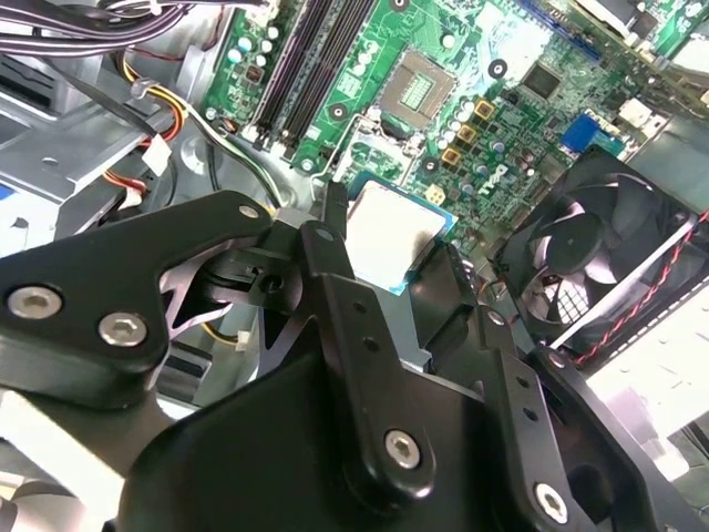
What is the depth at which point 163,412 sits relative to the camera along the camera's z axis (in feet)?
0.219

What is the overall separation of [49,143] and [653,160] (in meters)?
0.318

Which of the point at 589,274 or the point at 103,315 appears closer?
the point at 103,315

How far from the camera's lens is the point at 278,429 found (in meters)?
0.065

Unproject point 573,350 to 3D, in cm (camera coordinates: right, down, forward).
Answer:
(11.1, 4.4, 22.0)

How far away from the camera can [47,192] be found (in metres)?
0.171

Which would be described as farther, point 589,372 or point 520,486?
point 589,372

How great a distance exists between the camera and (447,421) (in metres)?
0.082

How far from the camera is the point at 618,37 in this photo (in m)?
0.206

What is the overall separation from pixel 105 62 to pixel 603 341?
0.309 m

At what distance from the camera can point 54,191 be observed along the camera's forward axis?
173 mm

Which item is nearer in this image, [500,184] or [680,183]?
[680,183]

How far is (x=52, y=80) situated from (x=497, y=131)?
11.72 inches

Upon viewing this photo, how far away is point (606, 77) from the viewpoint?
0.279 m

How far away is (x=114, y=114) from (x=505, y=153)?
246 mm

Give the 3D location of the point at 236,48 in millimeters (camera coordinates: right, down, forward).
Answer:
(-72, -133, 268)

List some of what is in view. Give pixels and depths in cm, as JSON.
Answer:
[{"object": "black fan", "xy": [587, 261], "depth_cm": 22.2}]

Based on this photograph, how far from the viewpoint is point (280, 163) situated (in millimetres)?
322
